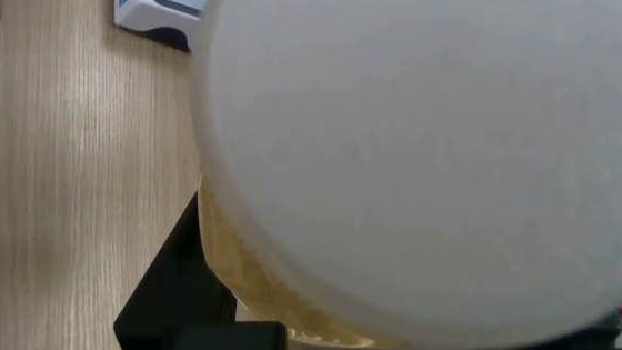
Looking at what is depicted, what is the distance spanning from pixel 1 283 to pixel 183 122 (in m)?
0.221

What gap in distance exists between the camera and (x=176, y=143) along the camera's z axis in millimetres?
404

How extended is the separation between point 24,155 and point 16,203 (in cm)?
4.1

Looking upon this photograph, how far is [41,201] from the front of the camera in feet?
0.974

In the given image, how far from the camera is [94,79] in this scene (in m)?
0.353

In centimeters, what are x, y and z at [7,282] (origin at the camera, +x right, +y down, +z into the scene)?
(-22.8, 8.1, 26.9)

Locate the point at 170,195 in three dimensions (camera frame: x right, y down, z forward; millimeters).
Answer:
(-150, 21, 385)

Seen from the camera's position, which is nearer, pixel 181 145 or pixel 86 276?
pixel 86 276

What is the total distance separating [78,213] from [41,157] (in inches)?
2.23

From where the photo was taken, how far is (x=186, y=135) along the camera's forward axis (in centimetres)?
41.3

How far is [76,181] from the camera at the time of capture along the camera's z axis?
1.047ft

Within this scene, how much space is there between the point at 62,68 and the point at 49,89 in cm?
2.6

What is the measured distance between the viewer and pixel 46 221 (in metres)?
0.296

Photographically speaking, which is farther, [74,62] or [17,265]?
[74,62]

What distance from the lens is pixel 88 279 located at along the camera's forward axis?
308 mm

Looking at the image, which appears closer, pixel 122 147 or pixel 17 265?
pixel 17 265

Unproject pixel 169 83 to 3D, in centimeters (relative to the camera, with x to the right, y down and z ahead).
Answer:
(-16.4, -10.6, 41.6)

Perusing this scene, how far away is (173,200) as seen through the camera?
385 millimetres

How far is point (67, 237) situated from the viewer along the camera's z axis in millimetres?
305

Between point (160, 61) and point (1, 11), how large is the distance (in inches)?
5.67

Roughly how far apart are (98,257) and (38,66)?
0.179m
